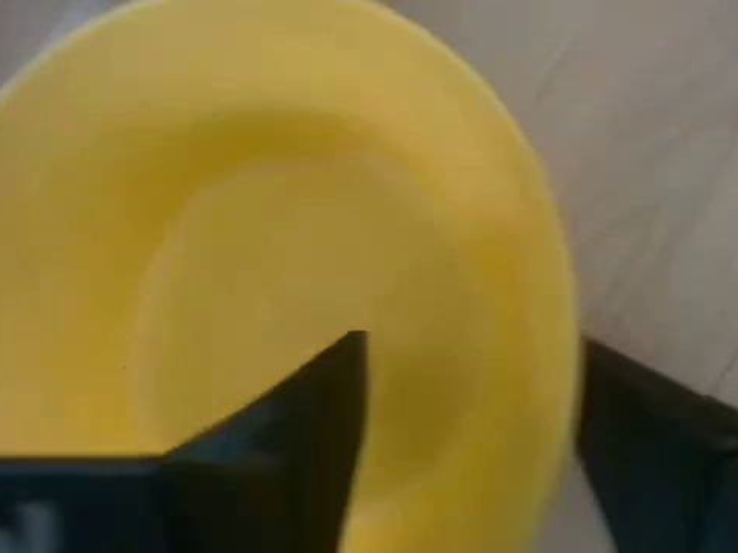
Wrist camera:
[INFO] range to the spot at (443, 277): 11.8cm
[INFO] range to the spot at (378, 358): 12.3cm
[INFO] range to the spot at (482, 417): 11.1cm
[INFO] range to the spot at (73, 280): 13.4cm
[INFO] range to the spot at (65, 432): 12.5cm
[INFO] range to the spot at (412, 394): 12.0cm
